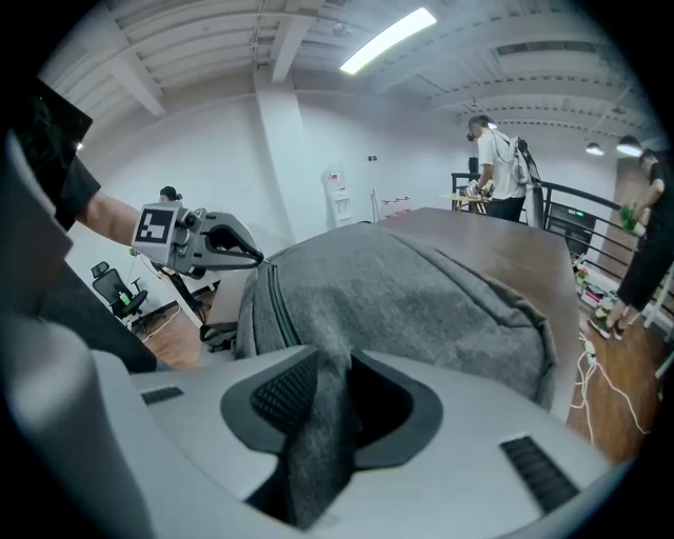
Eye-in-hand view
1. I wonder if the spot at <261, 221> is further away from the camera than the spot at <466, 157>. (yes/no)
no
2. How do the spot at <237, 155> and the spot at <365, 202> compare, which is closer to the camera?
spot at <237, 155>
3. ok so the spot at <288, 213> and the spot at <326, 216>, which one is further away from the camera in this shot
spot at <326, 216>
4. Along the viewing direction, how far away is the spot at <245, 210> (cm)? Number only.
202
